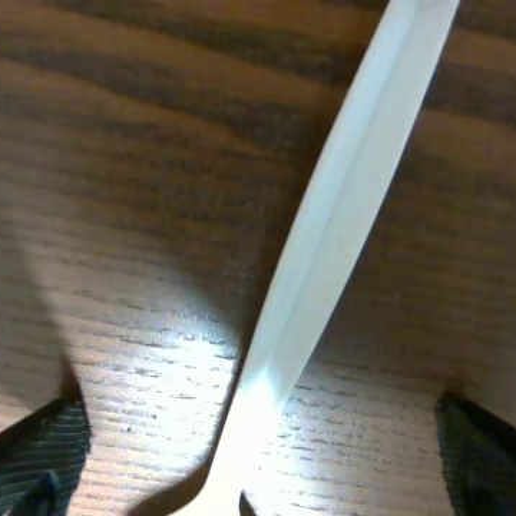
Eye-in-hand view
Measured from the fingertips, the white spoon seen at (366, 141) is 6.0 cm away.
